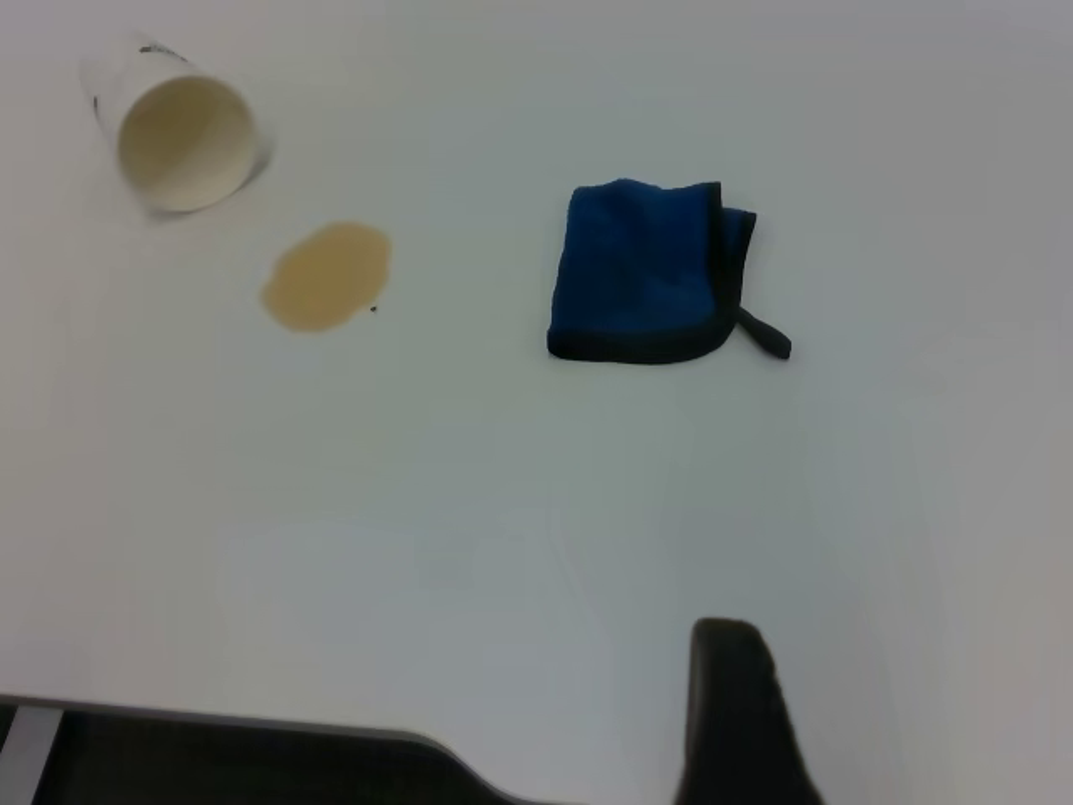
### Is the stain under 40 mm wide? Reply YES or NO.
NO

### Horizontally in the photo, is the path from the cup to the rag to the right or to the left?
right

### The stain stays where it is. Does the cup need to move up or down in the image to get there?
down

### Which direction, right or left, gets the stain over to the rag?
right

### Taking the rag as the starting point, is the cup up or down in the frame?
up

